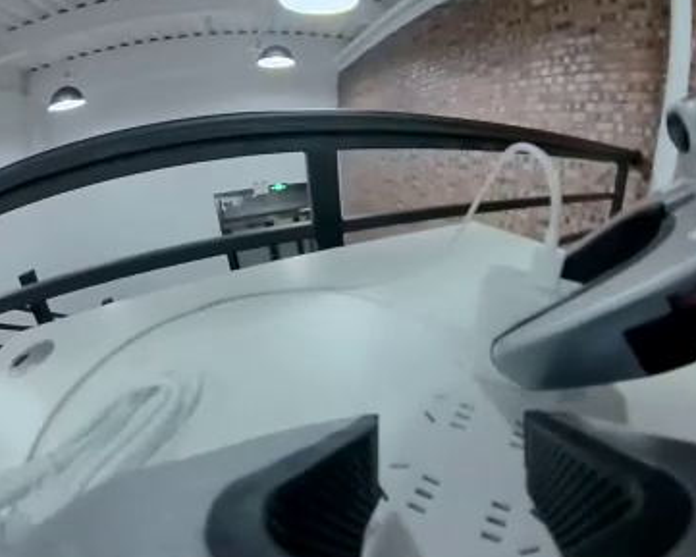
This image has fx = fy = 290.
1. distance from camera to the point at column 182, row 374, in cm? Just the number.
22.0
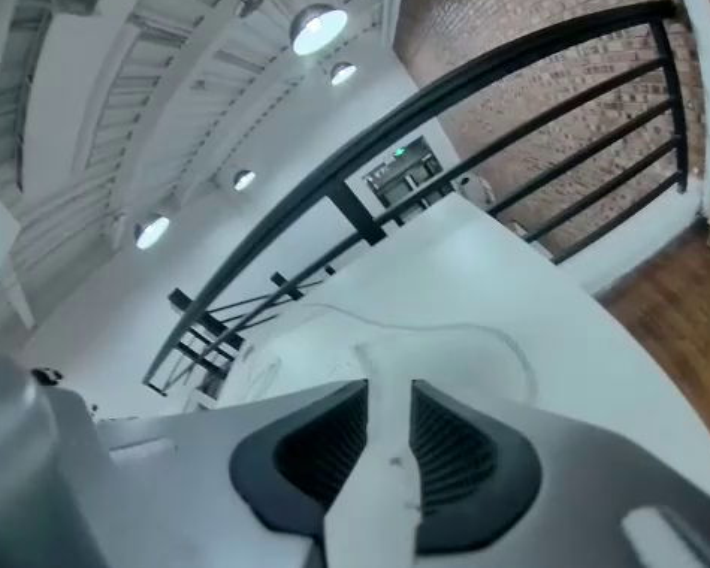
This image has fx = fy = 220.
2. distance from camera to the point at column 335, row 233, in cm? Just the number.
483.9
